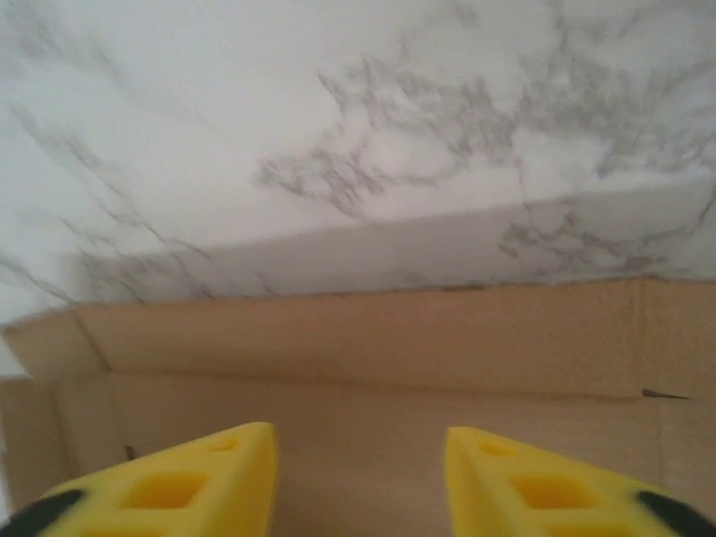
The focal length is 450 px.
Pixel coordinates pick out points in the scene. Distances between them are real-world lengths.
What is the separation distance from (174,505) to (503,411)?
0.14m

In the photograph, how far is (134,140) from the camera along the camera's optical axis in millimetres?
246

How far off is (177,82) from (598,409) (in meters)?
0.24

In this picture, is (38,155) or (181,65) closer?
(181,65)

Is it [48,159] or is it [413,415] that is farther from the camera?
[48,159]

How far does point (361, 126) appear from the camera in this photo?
0.19 metres

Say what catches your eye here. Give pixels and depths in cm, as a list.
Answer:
- paper box (370, 338): 19.1 cm

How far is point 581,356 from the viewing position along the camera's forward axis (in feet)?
0.51

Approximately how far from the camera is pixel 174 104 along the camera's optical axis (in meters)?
0.23

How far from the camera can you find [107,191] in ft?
0.86

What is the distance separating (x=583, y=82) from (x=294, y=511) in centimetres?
23.1

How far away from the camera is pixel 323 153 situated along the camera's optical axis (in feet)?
0.65

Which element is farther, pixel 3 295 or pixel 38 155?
pixel 3 295

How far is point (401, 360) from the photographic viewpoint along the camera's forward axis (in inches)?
7.36

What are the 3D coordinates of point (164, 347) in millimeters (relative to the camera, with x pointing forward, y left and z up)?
(245, 106, -44)

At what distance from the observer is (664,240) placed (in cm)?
14.7

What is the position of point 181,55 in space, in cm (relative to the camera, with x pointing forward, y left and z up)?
(22.3, 8.8, 10.7)

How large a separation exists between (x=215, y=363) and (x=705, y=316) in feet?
0.69
